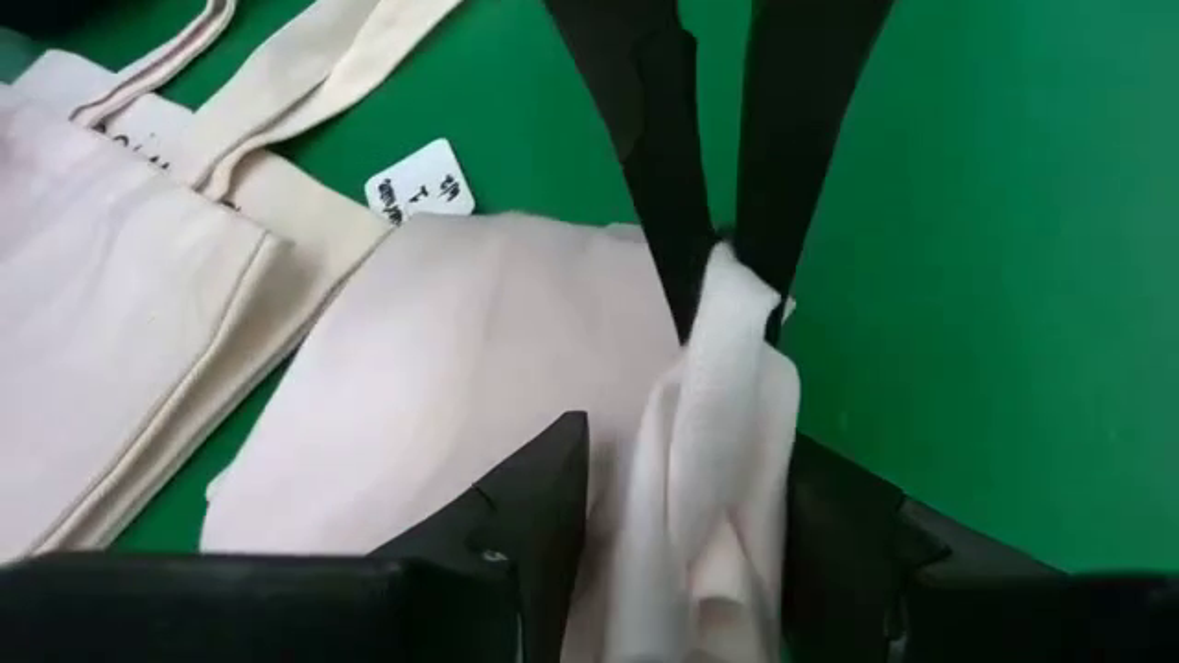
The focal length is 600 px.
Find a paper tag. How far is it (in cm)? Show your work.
Location: (419, 185)
Opposite edges: (379, 213), (462, 172)
Size in the image = √((462 - 379)² + (213 - 172)²) = 93 px
Physical size ≈ 3.2 cm
Distance from the camera = focal length · physical size / size in the image = 600 · 3.2 / 93 = 20.6 cm
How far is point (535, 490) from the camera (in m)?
0.074
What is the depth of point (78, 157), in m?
0.261
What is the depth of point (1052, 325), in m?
0.132
